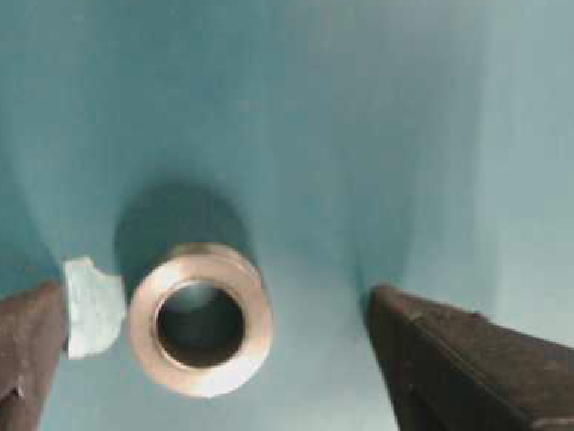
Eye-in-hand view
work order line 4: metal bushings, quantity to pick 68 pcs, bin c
Query: Tell me how far it is between the washer at (199, 321) and the counter at (558, 87).
Result: 0.071 metres
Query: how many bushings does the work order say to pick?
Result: the work order says to pick 68 pcs.
Query: Would you say the counter at (558, 87) lies more than 0.4 metres from where the camera is?
Result: No
Query: In this picture, how far from the camera is the spot at pixel (174, 226)?
Result: 0.157 metres
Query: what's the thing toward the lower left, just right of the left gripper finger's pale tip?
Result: it's a round, coppery metal ring or short tube with a hole through it.
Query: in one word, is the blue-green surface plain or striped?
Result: plain
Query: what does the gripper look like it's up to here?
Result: it seems to be lining up to grab a small part off a flat surface.
Query: Give me the range from the camera to the washer at (199, 321).
Result: 0.158 metres
